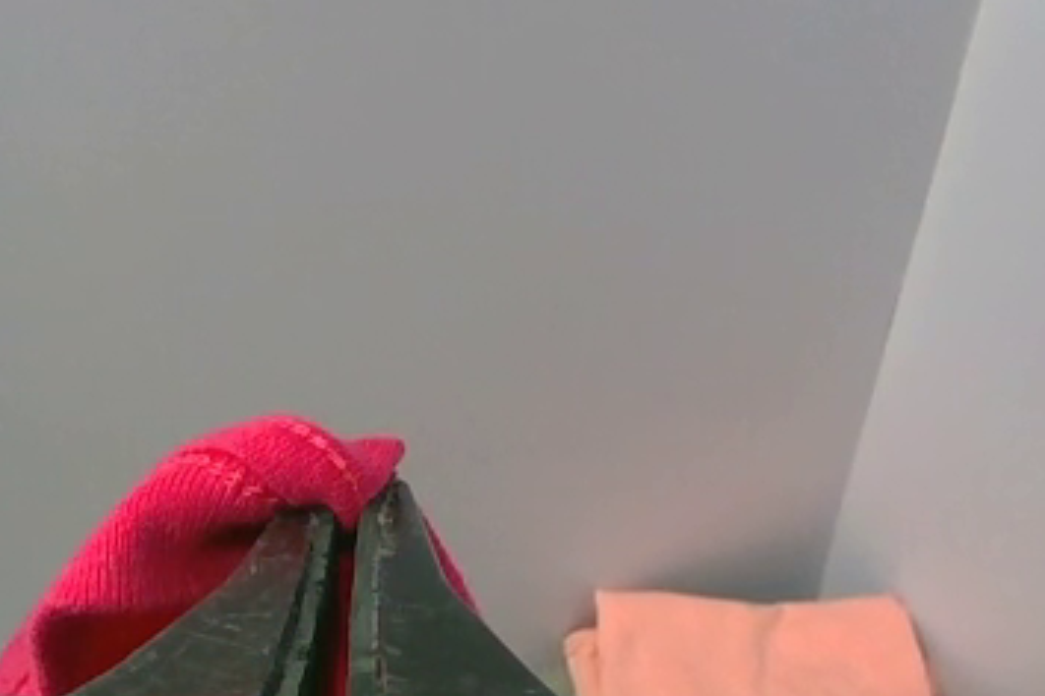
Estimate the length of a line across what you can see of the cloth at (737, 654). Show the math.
Actual size ≈ 24.3 cm
Edge pixels: (565, 651), (922, 658)
Size in pixels = sqrt((922 - 565)^2 + (658 - 651)^2) = 357 px
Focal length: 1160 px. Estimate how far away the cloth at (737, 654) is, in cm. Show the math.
Depth = focal length * actual size / size in pixels = 1160 * 24.3 / 357 = 79.0 cm
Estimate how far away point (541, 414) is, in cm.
73.4
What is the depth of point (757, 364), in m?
0.76
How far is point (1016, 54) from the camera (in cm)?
62.7
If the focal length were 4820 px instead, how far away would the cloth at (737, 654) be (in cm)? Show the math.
Depth = focal length * actual size / size in pixels = 4820 * 24.3 / 357 = 328.1 cm
